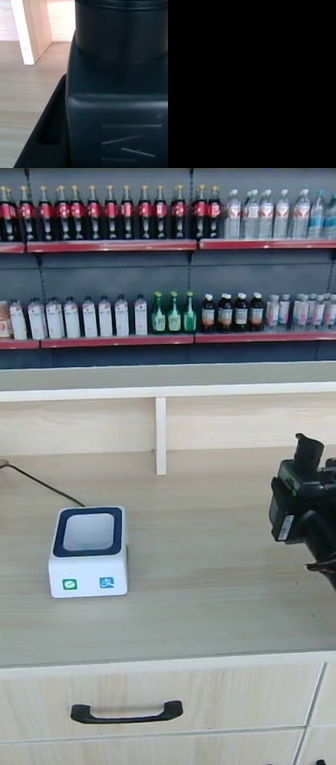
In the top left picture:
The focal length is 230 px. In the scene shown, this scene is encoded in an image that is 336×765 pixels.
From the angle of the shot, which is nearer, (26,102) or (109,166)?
(109,166)

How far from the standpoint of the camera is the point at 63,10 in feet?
1.351

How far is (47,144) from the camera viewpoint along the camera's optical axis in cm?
8.1

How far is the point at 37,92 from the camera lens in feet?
0.988

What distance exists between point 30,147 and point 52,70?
276 mm

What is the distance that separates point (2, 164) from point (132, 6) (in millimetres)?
195

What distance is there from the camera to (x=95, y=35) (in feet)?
0.232

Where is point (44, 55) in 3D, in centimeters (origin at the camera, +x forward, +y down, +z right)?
(40.0, -4.9, -6.8)

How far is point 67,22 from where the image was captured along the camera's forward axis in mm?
424

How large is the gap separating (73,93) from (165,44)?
0.035m

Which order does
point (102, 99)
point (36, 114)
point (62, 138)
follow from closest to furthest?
point (102, 99) < point (62, 138) < point (36, 114)

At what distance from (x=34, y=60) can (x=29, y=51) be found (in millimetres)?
16

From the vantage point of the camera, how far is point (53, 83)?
31.8 centimetres

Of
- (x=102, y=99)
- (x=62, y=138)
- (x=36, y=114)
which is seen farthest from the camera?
(x=36, y=114)

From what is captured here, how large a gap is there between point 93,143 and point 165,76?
29mm

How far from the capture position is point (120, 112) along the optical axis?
61mm

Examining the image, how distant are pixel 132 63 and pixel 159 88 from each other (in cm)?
1.3

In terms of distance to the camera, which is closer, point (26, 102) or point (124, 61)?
point (124, 61)

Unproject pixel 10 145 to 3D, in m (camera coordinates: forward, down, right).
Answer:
(0.228, 0.061, -0.072)

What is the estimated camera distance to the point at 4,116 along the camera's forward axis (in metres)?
0.267

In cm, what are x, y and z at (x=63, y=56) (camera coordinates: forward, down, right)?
(39.2, -4.7, -3.5)

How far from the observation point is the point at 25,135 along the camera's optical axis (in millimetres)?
238

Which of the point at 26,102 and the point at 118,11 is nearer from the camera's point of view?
the point at 118,11
